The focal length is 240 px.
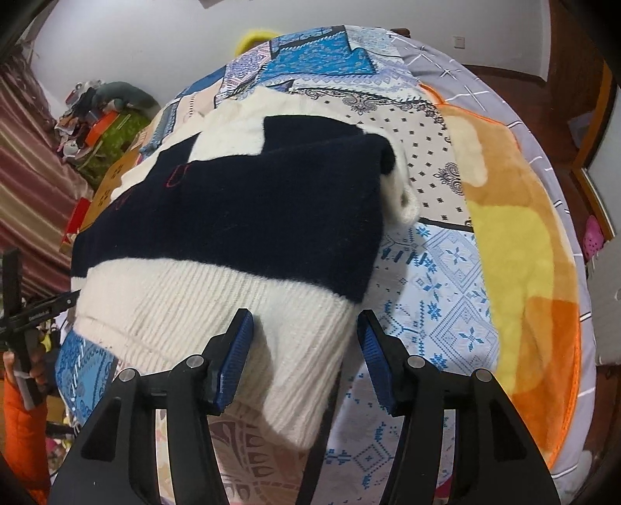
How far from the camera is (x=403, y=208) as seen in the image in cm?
13.8

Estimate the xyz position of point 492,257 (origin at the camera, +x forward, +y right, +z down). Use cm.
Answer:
(17.1, 17.4, -0.1)

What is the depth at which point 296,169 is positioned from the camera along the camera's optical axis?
0.436ft

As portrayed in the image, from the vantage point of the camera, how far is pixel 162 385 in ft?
0.214

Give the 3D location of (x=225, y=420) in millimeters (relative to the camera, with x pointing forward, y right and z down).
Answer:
(91, -37, 77)

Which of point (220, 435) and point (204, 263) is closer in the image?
point (220, 435)

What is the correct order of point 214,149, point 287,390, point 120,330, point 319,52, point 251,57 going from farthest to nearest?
point 251,57, point 319,52, point 214,149, point 120,330, point 287,390

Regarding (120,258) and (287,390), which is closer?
(287,390)

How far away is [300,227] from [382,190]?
5.4 cm

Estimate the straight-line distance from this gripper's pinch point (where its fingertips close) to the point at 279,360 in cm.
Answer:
3.3

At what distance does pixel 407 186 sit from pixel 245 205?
0.103 metres

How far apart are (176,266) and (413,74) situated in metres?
0.514

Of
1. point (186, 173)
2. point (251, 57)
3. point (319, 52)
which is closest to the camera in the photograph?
point (186, 173)

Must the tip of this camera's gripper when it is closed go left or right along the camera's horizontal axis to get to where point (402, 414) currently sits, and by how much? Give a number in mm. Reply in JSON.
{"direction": "right", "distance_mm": 31}

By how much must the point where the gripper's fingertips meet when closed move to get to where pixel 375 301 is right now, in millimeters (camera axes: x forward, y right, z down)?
(11, 43, -10)

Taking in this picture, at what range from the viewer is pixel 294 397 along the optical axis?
90 millimetres

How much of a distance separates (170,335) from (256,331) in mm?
52

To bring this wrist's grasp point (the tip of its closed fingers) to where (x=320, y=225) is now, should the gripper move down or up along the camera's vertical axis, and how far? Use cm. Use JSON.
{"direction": "up", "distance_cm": 5.2}

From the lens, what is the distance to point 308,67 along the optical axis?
37.2 centimetres

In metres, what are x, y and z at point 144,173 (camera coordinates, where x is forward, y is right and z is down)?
(0.288, -0.240, -0.127)

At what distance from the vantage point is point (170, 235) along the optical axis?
0.154 m

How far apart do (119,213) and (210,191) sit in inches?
4.65

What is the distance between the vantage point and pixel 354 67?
13.56 inches

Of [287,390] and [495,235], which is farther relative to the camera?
[495,235]

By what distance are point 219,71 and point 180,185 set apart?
0.751m

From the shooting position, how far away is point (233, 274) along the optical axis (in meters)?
0.130

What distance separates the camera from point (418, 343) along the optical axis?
0.124 meters
